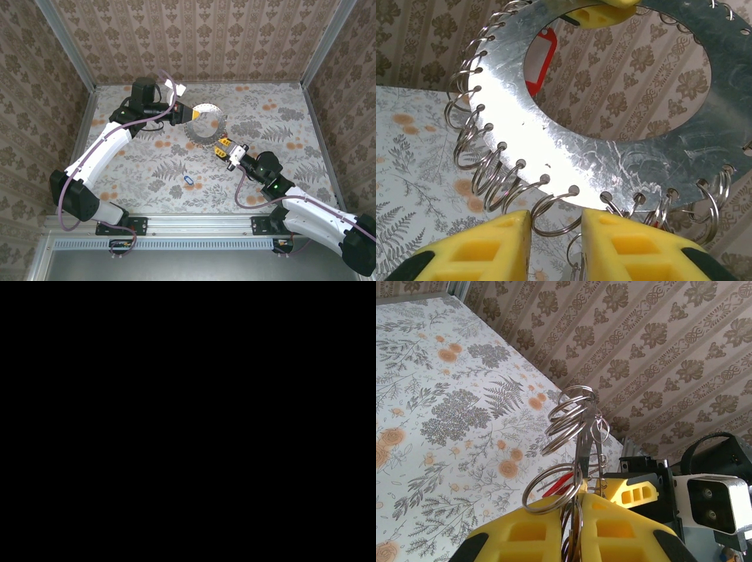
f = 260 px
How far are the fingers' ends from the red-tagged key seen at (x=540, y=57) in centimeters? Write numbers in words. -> Ten centimetres.
